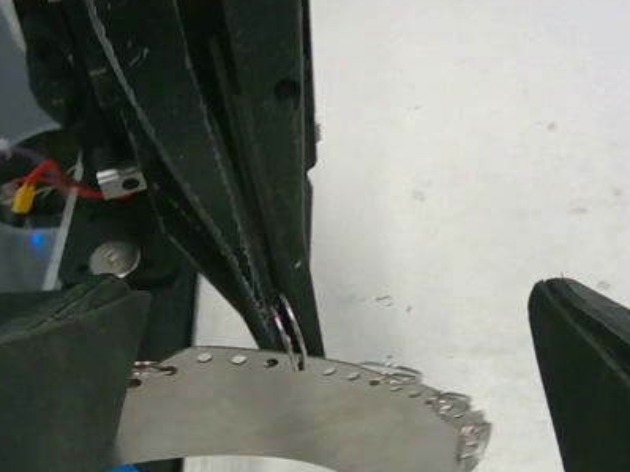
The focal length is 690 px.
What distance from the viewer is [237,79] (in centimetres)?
18.3

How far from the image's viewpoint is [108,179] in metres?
0.238

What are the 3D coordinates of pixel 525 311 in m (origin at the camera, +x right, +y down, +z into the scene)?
(0.122, 0.044, 0.393)

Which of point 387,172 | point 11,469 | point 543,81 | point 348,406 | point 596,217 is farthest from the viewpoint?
point 543,81

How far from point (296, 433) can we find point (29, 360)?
4.88 inches

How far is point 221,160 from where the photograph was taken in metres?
0.184

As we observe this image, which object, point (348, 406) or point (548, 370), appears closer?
point (548, 370)

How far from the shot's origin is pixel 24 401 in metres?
0.101

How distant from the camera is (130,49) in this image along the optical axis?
170mm

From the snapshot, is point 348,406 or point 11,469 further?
point 348,406

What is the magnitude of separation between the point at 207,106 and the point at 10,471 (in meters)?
0.112

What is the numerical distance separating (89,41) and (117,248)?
266 mm

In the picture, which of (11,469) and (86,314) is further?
(86,314)

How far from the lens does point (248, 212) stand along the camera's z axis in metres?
0.194

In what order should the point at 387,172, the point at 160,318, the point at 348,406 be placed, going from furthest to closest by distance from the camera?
the point at 387,172 > the point at 160,318 > the point at 348,406

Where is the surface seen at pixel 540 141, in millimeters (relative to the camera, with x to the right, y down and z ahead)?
(161, -67, 478)

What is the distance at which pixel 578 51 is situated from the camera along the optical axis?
0.539 meters

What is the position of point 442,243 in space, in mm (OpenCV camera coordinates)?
(80, 5, 426)

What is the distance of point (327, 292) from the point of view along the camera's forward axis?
0.407 metres

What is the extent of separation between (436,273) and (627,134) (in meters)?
0.189

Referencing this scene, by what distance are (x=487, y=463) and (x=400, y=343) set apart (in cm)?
7.8

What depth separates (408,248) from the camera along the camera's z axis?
16.72 inches
